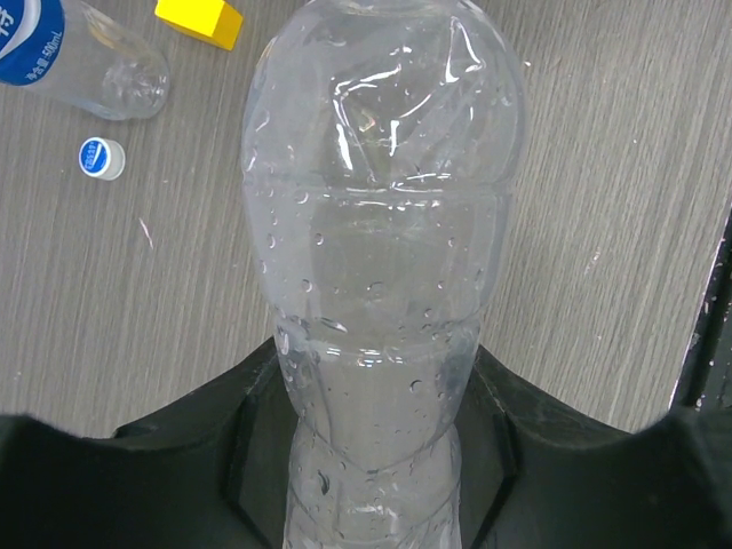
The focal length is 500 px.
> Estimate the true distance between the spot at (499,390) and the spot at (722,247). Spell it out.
ten inches
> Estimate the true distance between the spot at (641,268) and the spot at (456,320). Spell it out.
nine inches
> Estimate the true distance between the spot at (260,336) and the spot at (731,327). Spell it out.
twelve inches
